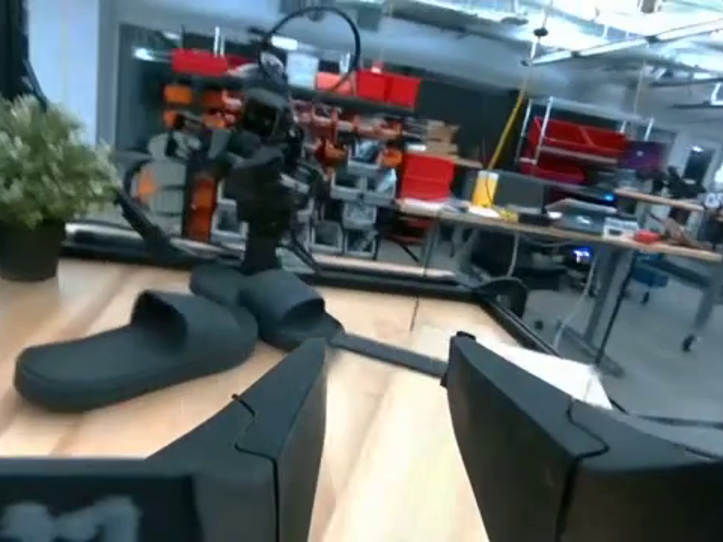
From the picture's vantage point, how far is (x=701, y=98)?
5.055m

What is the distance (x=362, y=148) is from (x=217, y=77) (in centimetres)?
89.2

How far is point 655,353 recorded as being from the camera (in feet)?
10.971

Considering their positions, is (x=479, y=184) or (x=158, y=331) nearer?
(x=158, y=331)

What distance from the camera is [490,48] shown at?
524.6 centimetres

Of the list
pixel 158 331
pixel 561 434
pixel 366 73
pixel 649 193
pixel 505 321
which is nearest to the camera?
pixel 561 434

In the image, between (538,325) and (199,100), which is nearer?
(199,100)

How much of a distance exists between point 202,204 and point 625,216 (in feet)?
8.356

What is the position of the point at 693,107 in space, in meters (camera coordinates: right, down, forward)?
(3.391, -1.672, 5.100)

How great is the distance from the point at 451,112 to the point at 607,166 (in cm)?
169.4

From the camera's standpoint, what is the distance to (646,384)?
2.823 metres

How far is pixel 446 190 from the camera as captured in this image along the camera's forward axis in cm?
270.7

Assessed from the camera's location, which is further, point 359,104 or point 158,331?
point 359,104

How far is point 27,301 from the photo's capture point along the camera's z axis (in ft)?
1.757

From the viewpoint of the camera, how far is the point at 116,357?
40.8 centimetres

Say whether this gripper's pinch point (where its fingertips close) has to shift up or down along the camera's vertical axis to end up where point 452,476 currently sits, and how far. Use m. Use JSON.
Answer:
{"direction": "down", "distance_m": 0.144}

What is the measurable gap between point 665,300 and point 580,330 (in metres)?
1.942

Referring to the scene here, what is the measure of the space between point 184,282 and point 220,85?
209.3 cm

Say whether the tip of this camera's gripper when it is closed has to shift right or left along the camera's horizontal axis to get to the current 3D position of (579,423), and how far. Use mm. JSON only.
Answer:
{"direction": "right", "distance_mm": 24}

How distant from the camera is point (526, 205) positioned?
3.201m

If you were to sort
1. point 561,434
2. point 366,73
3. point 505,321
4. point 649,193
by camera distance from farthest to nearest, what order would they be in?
point 649,193, point 366,73, point 505,321, point 561,434

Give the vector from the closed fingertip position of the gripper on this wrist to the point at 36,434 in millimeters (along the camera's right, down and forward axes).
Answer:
(-243, 101, 232)

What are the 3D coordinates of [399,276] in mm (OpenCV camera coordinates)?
(65, 9, 849)

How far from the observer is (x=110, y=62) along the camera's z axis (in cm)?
478.5

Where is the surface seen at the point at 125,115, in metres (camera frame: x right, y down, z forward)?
(-2.471, -1.632, 4.953)

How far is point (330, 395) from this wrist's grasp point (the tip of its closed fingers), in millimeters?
373

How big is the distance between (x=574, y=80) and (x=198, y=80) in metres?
4.339
